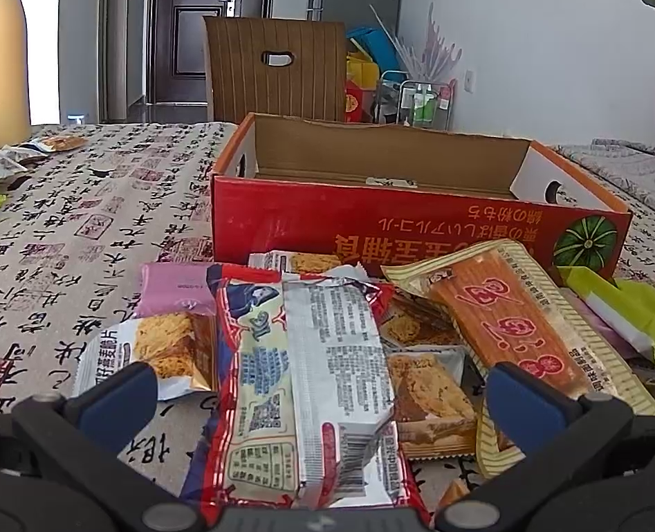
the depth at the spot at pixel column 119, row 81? 3.52 meters.
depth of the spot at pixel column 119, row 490 0.06 meters.
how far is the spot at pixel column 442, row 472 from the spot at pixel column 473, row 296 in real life 0.10 meters.
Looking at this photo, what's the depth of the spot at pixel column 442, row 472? 0.22 meters.
